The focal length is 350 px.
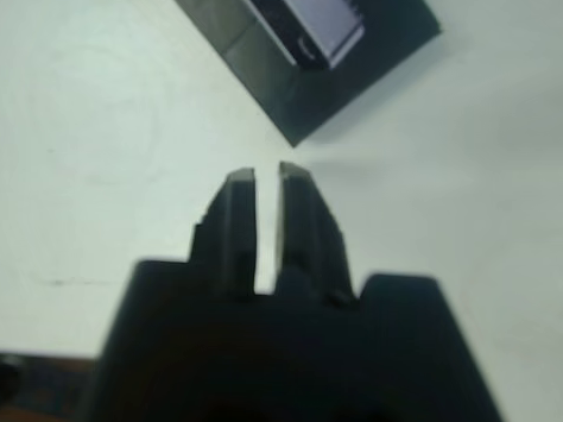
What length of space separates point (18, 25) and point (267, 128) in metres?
0.11

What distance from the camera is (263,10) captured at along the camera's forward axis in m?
0.10

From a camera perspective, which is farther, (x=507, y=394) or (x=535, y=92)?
(x=507, y=394)

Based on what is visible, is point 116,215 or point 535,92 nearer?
point 535,92

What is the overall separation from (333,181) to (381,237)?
0.099ft

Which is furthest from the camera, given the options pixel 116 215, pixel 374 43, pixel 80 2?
pixel 116 215

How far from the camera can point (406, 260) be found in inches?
5.68

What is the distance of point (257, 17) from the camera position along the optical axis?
0.10 metres

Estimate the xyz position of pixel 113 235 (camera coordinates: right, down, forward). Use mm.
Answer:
(-76, 11, 155)

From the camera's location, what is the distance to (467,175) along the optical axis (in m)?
0.13

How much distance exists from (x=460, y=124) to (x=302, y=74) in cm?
6.1

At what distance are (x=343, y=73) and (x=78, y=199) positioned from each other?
0.402 ft

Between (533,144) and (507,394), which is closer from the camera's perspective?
(533,144)

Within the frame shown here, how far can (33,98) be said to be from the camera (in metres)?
0.14

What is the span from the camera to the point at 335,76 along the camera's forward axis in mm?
105

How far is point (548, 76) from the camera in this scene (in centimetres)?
11.8

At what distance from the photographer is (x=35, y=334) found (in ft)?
0.59

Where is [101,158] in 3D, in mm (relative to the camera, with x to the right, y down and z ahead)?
(-76, -22, 143)

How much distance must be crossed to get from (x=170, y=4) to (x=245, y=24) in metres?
0.04

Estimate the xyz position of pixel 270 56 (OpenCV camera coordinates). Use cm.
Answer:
(-0.3, -4.7, 10.5)

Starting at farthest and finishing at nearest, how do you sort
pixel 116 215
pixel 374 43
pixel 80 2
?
1. pixel 116 215
2. pixel 80 2
3. pixel 374 43

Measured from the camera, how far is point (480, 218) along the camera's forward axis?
135mm

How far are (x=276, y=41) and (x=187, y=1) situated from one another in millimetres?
30
